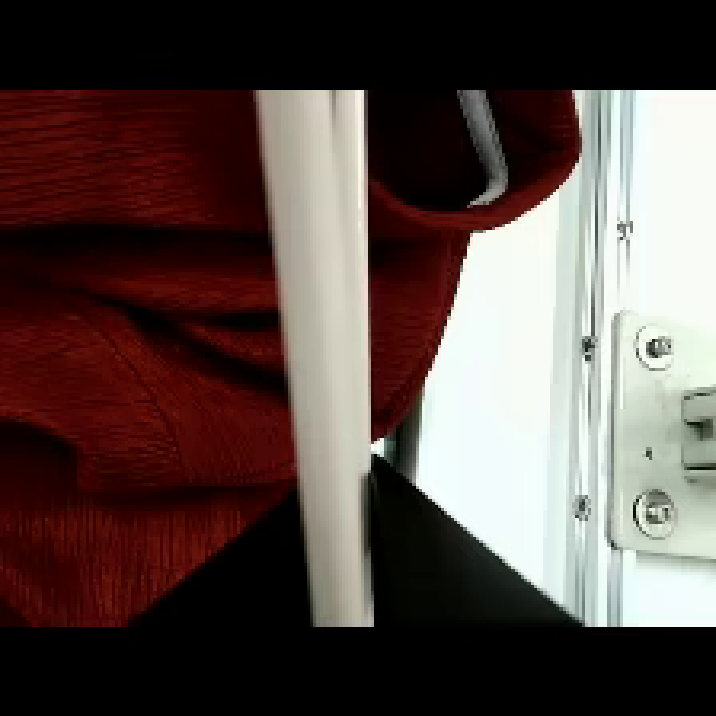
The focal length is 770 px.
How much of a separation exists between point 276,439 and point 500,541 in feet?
0.42

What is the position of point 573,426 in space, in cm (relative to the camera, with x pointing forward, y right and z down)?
(32.3, 10.1, 2.4)

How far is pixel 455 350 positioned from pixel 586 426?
0.07 meters

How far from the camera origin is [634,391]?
319 millimetres

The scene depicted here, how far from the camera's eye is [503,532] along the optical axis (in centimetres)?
30.5

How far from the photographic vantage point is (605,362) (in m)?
0.33

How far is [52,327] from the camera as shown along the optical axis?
0.682 feet

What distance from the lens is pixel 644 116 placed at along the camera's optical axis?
1.232ft

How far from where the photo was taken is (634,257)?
1.157 feet

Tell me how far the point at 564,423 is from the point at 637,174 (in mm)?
133

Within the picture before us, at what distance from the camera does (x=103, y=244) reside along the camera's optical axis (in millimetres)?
199

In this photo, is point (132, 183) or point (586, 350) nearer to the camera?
point (132, 183)

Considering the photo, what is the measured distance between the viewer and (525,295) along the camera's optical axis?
0.33 metres

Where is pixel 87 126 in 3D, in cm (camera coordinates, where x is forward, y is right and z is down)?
(16.9, -5.4, -5.4)

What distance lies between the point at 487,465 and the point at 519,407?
2.9 centimetres

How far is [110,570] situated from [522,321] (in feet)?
0.65

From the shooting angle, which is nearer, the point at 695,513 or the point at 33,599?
the point at 33,599

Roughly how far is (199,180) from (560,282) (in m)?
0.21

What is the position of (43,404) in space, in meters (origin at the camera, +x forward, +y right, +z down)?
(0.205, -0.078, 0.009)

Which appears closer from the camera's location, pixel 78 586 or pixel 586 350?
pixel 78 586

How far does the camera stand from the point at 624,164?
366mm
